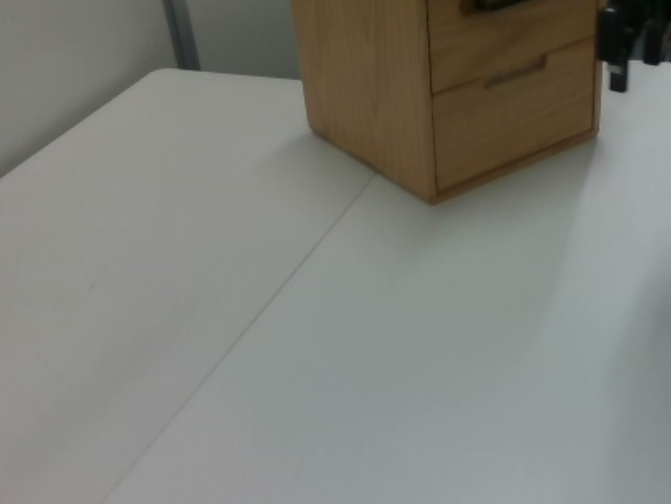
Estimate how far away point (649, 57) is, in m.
1.20
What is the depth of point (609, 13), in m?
1.07
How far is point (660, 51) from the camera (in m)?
1.18
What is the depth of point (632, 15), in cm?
109.7
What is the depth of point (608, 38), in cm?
109.1
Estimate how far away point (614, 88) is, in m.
1.15
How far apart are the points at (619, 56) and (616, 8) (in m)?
0.05
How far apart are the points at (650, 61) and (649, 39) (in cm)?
2.6
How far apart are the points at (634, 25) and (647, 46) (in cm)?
8.4
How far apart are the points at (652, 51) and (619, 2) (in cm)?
11.5
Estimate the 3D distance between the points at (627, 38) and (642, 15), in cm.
2.8
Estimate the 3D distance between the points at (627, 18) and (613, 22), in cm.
3.4
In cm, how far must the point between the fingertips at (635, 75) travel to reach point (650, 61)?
3.8
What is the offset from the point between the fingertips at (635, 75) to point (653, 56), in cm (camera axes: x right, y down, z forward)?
2.4, -2.7, 1.4
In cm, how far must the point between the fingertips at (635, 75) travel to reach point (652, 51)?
4.1
